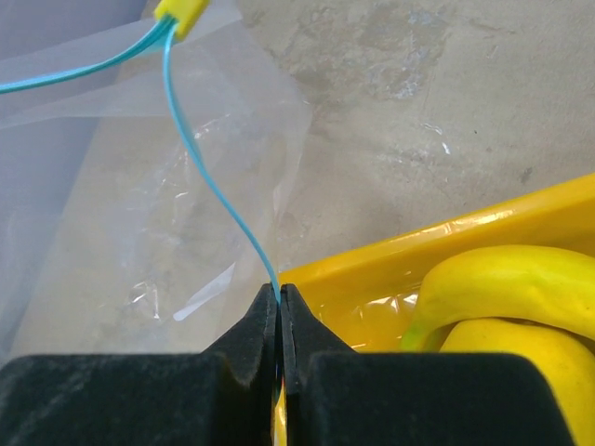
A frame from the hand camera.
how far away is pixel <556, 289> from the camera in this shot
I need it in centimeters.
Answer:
17.0
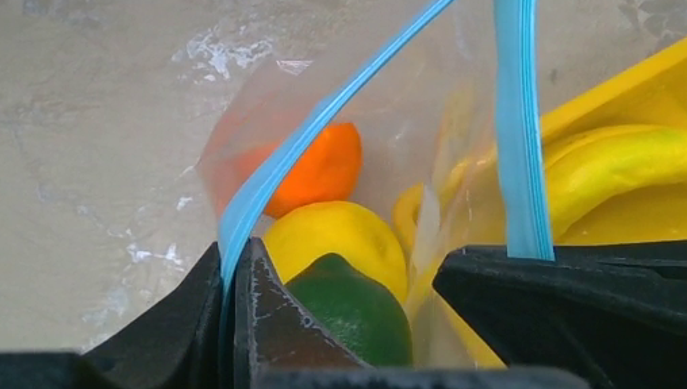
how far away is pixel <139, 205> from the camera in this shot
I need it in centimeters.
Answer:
41.5
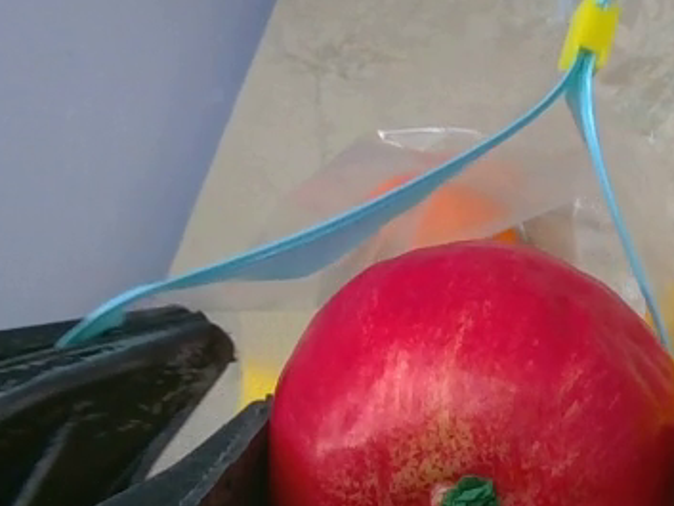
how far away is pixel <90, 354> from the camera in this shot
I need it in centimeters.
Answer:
16.1
